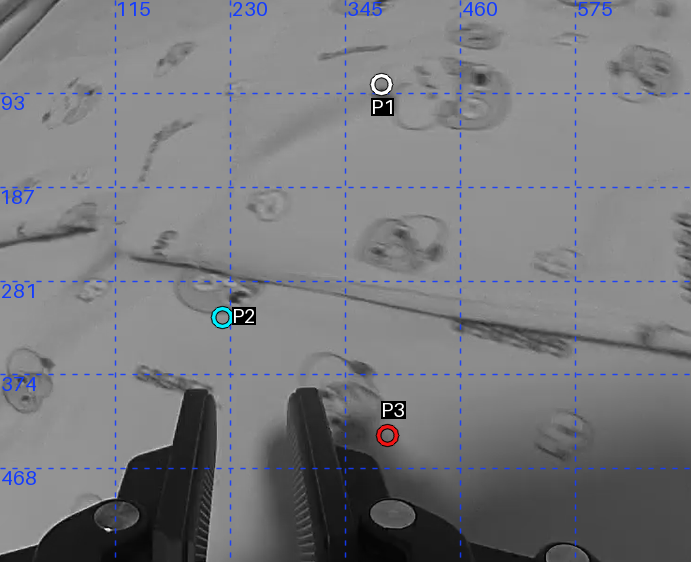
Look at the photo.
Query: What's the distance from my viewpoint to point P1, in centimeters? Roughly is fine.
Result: about 21 cm
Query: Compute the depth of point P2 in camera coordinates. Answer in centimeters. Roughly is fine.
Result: about 18 cm
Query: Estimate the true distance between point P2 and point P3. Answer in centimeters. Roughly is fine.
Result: about 7 cm
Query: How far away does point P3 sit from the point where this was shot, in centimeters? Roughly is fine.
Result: about 14 cm
